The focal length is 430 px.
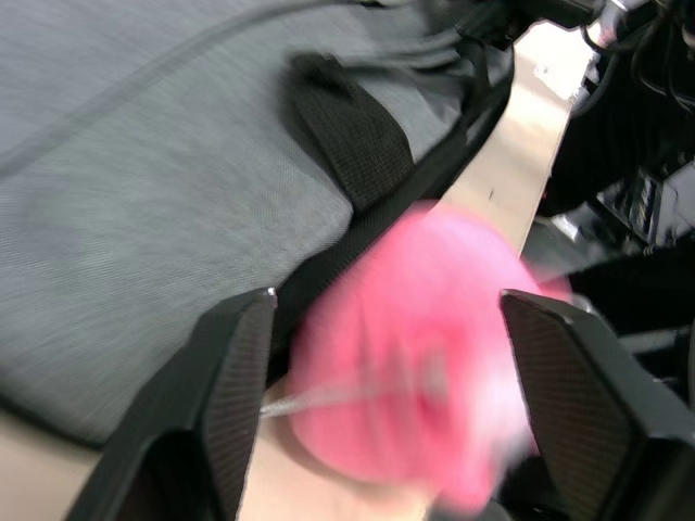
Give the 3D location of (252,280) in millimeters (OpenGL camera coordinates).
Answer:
(-35, -8, -158)

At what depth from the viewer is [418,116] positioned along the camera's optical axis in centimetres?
24.1

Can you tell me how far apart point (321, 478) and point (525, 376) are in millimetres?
98

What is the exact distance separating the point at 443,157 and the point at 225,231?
130 millimetres

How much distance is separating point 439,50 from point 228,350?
0.262 meters

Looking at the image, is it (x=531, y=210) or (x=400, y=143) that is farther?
(x=531, y=210)

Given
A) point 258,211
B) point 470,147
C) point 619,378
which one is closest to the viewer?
point 619,378

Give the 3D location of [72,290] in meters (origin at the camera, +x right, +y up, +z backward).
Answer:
(-0.087, -0.010, -0.135)

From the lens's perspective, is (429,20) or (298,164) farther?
(429,20)

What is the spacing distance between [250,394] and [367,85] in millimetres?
197

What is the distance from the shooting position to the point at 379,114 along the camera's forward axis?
213mm

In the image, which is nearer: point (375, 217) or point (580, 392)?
point (580, 392)

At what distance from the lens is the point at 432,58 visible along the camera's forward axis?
0.266m

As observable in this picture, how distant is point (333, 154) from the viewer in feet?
0.622

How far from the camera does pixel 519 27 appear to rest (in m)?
0.285

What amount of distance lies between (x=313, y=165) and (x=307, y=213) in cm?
2.8

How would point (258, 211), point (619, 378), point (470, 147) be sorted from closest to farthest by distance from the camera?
point (619, 378), point (258, 211), point (470, 147)

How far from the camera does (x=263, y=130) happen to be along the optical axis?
196mm

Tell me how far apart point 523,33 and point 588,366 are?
29.4 cm

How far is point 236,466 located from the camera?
6.9 cm

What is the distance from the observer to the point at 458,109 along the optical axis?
0.869ft

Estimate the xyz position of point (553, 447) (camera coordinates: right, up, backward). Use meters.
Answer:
(0.037, -0.034, -0.076)

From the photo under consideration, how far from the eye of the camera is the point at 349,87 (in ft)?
0.692
